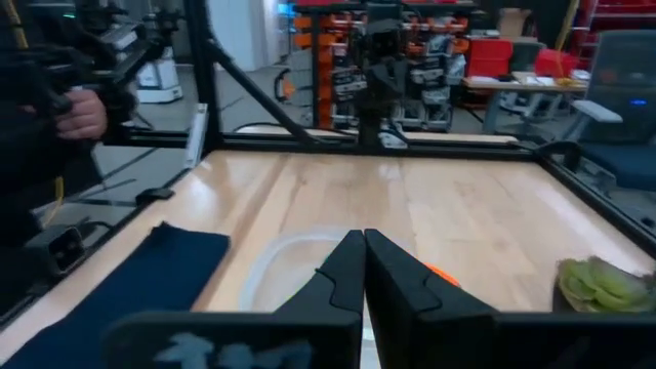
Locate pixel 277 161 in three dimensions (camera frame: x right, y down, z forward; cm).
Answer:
(-10.8, -5.3, 69.1)

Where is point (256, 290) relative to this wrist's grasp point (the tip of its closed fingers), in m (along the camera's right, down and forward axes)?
(-0.090, 0.095, 0.254)

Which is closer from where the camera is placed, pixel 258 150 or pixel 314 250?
pixel 314 250

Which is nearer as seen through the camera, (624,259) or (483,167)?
(624,259)

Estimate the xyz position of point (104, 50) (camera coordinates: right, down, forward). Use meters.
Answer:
(-0.464, -0.281, 0.673)

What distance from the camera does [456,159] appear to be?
0.710 meters

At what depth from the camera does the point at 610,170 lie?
5.464 feet

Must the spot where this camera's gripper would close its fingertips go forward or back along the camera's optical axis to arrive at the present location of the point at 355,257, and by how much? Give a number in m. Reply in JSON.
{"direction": "back", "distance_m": 0.029}

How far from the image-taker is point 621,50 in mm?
1845

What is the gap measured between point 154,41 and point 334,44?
5.914 feet

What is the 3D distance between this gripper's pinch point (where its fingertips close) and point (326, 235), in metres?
0.305

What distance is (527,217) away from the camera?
0.503 metres

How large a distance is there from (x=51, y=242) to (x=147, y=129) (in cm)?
48.5

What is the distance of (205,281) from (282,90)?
343.5cm

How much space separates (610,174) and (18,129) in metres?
2.246

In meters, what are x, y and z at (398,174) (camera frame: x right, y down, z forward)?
(0.133, -0.024, 0.639)

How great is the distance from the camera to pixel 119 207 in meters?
2.018

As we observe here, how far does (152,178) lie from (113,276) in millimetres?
2298

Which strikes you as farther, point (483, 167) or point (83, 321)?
point (483, 167)

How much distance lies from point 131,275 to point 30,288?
0.105 metres

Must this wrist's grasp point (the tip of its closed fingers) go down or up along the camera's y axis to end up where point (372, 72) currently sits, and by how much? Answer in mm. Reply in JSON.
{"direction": "up", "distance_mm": 196}

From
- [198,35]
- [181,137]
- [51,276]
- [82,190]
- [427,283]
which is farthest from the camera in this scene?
[82,190]

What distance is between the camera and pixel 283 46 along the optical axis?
16.310ft

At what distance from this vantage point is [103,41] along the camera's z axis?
2.201ft

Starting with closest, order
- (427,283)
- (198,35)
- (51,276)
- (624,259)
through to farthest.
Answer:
(427,283) → (51,276) → (624,259) → (198,35)

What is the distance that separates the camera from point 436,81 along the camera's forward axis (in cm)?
53.9

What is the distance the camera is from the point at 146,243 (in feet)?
1.362
